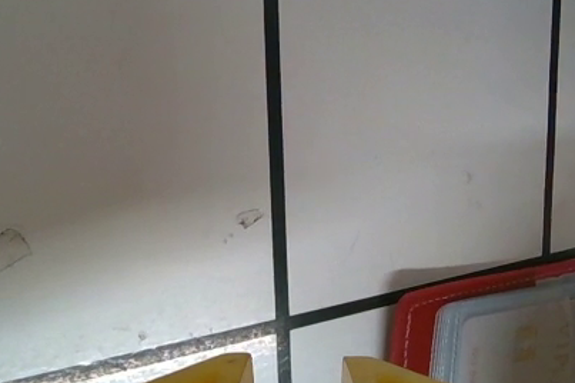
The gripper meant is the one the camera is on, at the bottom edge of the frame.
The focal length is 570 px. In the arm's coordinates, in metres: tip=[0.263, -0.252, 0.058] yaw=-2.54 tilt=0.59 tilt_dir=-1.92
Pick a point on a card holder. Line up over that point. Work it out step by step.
Card holder: at (564, 316)
Going straight down, the gripper lands at: (199, 293)
Error right in the picture: about 0.121 m
Error up in the picture: about -0.025 m
Picture right, in the arm's axes = (cos(yaw), sin(yaw)) = (cos(-2.54), sin(-2.54)) = (-0.824, -0.566)
Picture up, in the arm's axes = (-sin(yaw), cos(yaw)) = (0.566, -0.824)
Move = error right * picture right + error up * picture up = 0.121 * (-0.824, -0.566) + (-0.025) * (0.566, -0.824) = (-0.114, -0.048) m
New position = tip + move = (0.263, -0.252) + (-0.114, -0.048) = (0.149, -0.300) m
Length of the move = sqrt((-0.114)^2 + (-0.048)^2) = 0.124 m
Already lined up (within 0.02 m)? 0.124 >= 0.02, so no
